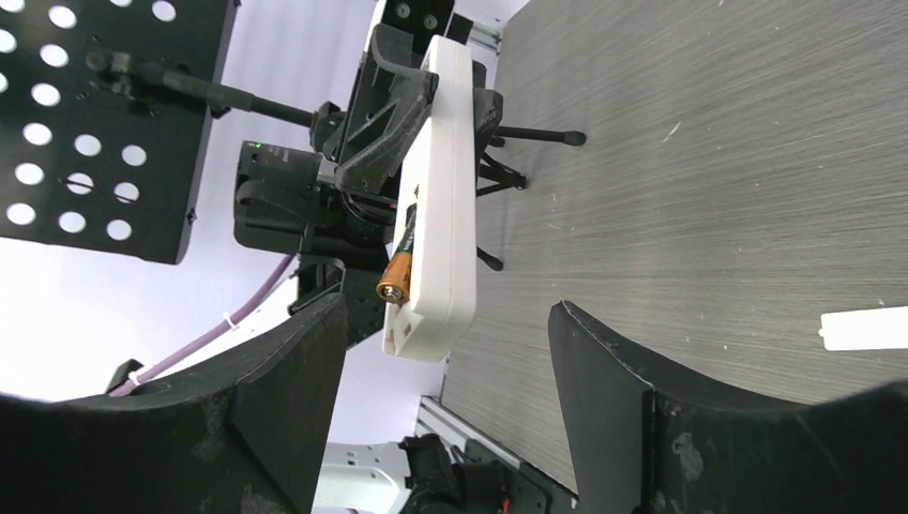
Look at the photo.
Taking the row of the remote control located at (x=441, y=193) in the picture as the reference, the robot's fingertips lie below it.
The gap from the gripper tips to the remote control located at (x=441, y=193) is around 1.5in.
